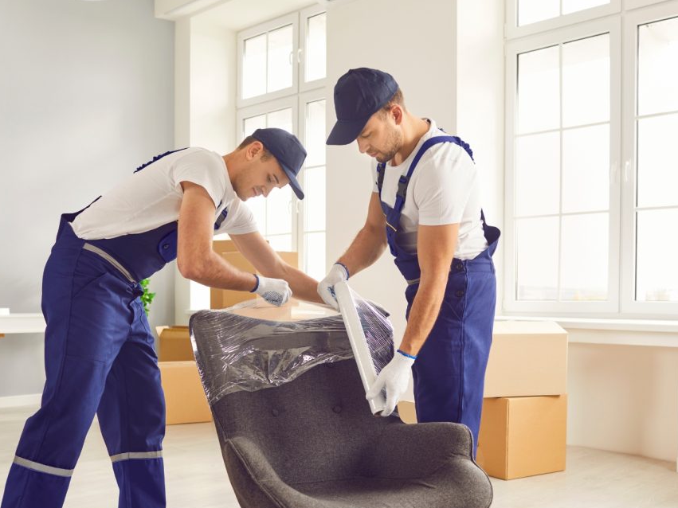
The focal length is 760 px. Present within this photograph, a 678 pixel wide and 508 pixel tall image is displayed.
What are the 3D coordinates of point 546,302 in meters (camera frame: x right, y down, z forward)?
(1.05, 0.24, 3.85)

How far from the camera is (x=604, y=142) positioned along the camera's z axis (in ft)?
12.1

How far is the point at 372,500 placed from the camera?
150cm

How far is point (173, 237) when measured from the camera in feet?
6.65

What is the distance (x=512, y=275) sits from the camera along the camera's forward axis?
3.99m

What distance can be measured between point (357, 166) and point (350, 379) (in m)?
2.52

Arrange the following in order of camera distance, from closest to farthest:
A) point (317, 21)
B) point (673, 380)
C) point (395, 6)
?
point (673, 380) → point (395, 6) → point (317, 21)

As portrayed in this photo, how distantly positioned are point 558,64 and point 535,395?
1.75 m

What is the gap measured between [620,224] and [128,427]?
252 centimetres

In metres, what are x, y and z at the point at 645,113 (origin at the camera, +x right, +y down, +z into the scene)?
(1.43, -0.66, 3.53)

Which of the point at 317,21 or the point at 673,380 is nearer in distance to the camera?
the point at 673,380

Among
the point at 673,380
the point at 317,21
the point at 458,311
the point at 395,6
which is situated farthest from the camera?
the point at 317,21

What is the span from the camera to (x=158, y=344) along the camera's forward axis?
5507 millimetres

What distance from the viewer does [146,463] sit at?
6.65 ft

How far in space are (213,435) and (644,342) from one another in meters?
2.15

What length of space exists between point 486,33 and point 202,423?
2647mm

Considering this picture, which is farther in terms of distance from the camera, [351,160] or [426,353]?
[351,160]

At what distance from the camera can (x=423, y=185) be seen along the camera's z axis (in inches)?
68.8

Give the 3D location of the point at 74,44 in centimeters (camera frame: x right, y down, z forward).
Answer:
(-184, -146, 532)

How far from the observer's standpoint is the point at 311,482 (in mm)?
1717

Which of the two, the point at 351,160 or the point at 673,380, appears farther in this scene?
the point at 351,160

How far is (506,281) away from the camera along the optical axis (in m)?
4.00

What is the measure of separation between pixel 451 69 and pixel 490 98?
297 mm
